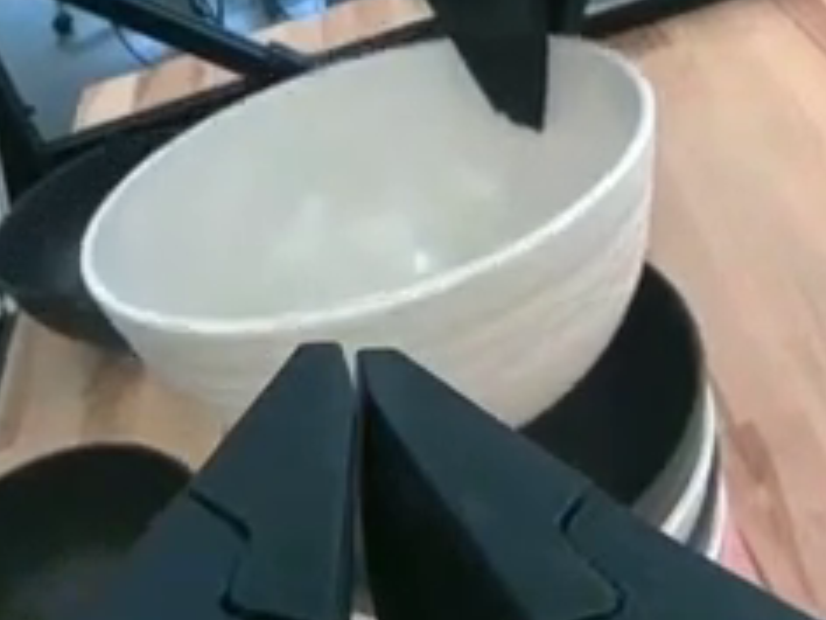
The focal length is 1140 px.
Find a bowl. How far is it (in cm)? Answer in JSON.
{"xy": [358, 257], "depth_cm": 36.5}
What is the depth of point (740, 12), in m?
0.73
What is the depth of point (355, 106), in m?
0.37
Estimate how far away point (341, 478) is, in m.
0.08
